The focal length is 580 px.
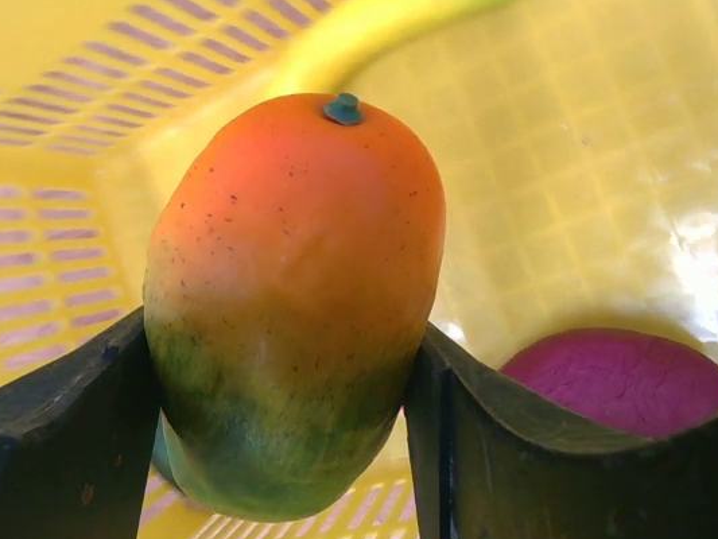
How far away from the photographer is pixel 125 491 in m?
0.112

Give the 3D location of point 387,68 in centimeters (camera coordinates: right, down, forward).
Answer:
(1.5, -11.1, 31.9)

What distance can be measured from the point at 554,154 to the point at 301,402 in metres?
0.232

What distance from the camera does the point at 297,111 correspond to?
0.111 m

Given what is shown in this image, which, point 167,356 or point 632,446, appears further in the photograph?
point 167,356

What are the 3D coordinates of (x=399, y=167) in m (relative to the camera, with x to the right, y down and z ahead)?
(0.007, -0.019, 0.110)

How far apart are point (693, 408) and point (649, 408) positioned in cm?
1.5

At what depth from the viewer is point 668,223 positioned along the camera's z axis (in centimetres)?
28.0

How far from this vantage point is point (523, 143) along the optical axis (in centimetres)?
29.9

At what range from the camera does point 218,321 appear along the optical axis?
0.335ft

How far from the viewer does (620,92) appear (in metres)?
0.281

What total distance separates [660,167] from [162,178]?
0.292 meters

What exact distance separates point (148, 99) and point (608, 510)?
339mm

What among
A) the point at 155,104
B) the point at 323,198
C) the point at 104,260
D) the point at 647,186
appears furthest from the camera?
the point at 104,260

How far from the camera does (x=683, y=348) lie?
256 millimetres

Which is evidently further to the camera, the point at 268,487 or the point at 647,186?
the point at 647,186

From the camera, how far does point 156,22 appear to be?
26.2 cm

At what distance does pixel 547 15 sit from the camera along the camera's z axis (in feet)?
0.944

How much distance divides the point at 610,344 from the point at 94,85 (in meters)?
0.285

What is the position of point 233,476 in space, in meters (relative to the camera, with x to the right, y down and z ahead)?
(-0.025, 0.041, 0.115)

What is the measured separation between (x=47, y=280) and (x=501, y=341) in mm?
270

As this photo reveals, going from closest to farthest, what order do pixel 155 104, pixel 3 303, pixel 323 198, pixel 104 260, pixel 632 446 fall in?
pixel 632 446 < pixel 323 198 < pixel 3 303 < pixel 155 104 < pixel 104 260

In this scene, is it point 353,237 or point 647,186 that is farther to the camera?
point 647,186
